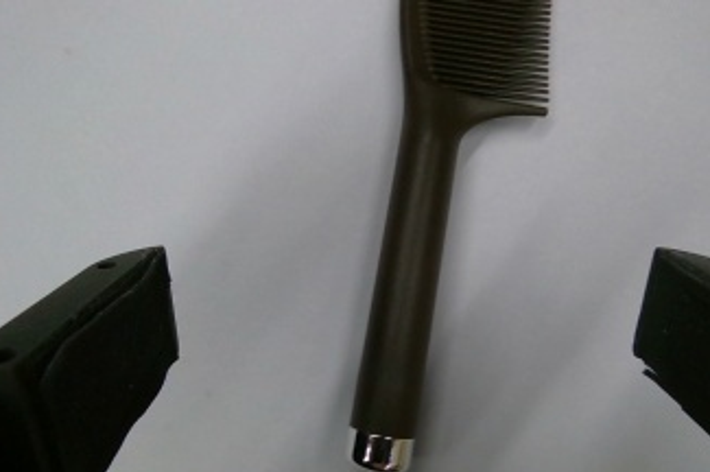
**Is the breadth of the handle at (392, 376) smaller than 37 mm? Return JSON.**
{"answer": true}

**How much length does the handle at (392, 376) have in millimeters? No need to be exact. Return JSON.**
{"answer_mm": 103}

